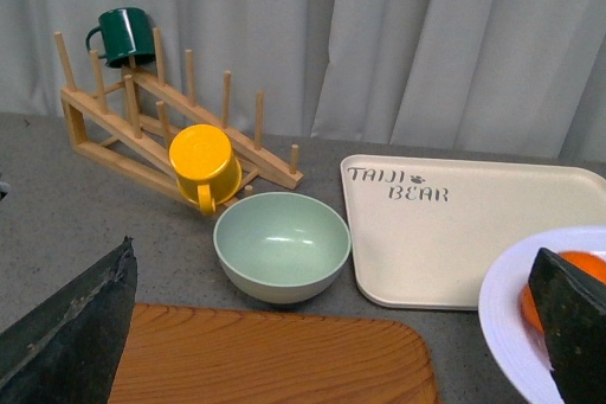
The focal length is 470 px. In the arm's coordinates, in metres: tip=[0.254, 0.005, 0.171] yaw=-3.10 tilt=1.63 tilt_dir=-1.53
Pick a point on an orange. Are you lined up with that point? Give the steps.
Orange: at (595, 265)
Going straight down, the gripper lands: below the image
Offset right in the image ≈ 0.265 m
Offset up in the image ≈ 0.245 m
Image right, in the arm's axes = (cos(yaw), sin(yaw)) = (cos(-3.10), sin(-3.10)) = (-0.999, -0.042)
Image up, in the arm's axes = (-sin(yaw), cos(yaw)) = (0.042, -0.999)
Move = offset right × image right + offset up × image up = 0.265 × (-0.999, -0.042) + 0.245 × (0.042, -0.999) = (-0.254, -0.256) m
Target = tip + move = (0.254, 0.005) + (-0.254, -0.256) = (0.000, -0.251) m
Distance to move = √((-0.254)² + (-0.256)²) = 0.361 m
Lined up (within 0.02 m)? 0.361 ≥ 0.02, so no
